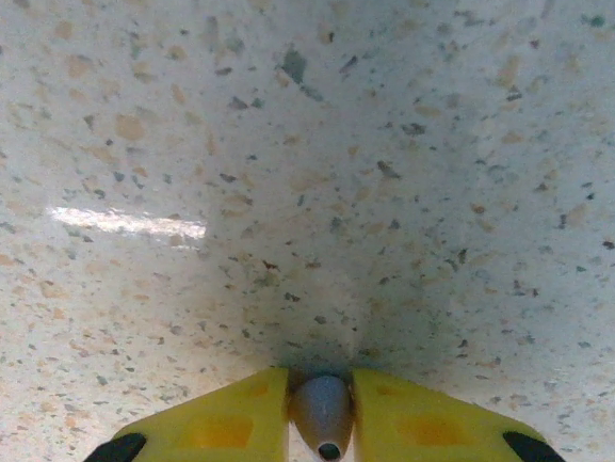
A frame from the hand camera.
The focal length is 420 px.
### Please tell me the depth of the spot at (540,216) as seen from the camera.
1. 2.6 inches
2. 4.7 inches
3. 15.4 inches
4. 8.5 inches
1.

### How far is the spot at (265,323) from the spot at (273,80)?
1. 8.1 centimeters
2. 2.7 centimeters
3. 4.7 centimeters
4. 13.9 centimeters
3.

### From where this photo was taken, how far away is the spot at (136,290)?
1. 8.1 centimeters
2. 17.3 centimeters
1.

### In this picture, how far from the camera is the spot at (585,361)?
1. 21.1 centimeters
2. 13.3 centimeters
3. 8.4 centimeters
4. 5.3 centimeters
3.

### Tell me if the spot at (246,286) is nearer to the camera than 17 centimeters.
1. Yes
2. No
1.

